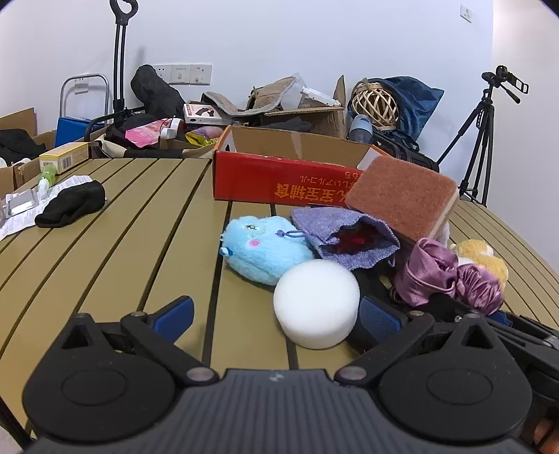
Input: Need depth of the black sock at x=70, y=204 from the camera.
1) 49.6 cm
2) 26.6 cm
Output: 2
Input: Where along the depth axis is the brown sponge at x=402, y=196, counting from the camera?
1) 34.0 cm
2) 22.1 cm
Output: 2
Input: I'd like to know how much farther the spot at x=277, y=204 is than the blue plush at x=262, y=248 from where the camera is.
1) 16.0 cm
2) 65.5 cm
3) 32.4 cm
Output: 1
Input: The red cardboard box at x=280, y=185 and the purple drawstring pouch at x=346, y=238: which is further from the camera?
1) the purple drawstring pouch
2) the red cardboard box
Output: 2
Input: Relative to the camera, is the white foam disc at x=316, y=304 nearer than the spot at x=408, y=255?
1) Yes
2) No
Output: 1
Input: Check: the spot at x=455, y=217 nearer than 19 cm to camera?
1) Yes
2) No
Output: 2
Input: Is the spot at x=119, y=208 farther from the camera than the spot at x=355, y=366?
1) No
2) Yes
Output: 2
